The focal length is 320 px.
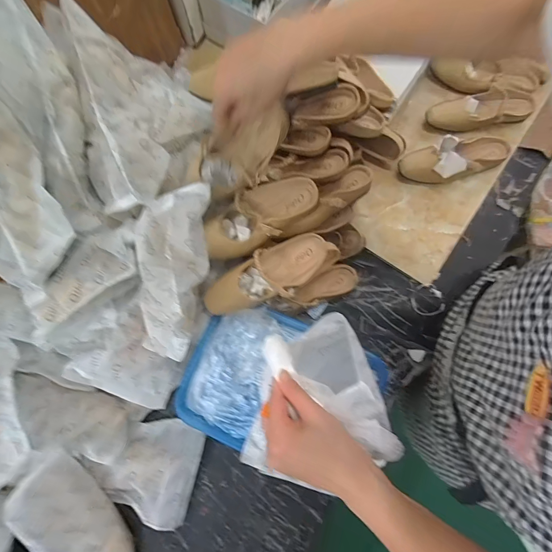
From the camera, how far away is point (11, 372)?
0.522 m

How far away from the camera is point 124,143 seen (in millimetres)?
441

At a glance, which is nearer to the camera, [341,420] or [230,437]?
[341,420]

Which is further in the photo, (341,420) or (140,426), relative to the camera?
(140,426)

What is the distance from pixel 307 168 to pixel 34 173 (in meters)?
0.417

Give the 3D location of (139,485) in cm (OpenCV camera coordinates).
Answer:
(-23.4, 35.9, 55.2)

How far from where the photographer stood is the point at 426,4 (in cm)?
27.0

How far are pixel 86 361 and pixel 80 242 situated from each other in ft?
0.602

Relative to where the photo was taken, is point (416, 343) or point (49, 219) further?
point (416, 343)

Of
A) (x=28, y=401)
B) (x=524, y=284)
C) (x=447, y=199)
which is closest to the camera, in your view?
(x=524, y=284)

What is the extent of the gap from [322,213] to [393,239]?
0.217m

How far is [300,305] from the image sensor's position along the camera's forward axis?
0.643 meters

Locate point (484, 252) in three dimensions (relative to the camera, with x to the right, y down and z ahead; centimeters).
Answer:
(44.3, -5.1, 68.9)

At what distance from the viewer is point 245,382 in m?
0.589

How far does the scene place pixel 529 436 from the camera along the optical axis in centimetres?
23.2

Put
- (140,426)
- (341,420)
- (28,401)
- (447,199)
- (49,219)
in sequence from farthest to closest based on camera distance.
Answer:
(447,199)
(140,426)
(28,401)
(49,219)
(341,420)

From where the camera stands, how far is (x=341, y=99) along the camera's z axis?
52.4cm

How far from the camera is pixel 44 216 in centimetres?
44.0

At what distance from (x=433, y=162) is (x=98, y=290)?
68.5 centimetres

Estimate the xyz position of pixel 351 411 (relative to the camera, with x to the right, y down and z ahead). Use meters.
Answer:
(0.078, 0.140, 0.335)

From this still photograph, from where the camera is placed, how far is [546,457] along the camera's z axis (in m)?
0.216

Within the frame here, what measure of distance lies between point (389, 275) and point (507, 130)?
43.6 cm

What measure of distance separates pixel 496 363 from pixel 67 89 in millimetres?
598
